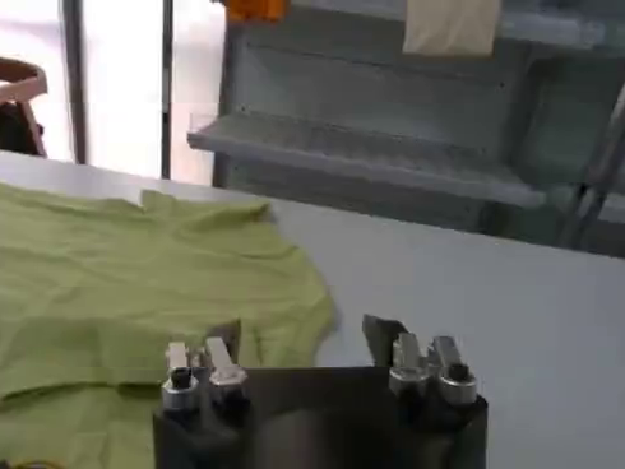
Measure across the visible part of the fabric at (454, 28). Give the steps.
Actual size ≈ 19.1 cm
Opposite edges: (406, 28), (496, 28)
Size in the image = 496 - 406 = 90 px
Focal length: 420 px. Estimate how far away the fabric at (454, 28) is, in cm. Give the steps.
Depth = focal length * actual size / size in the image = 420 * 19.1 / 90 = 89.1 cm
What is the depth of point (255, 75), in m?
1.355
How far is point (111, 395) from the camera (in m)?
0.231
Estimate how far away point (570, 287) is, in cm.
43.9
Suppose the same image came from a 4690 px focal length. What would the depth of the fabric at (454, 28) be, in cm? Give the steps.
Depth = focal length * actual size / size in the image = 4690 * 19.1 / 90 = 995.3 cm
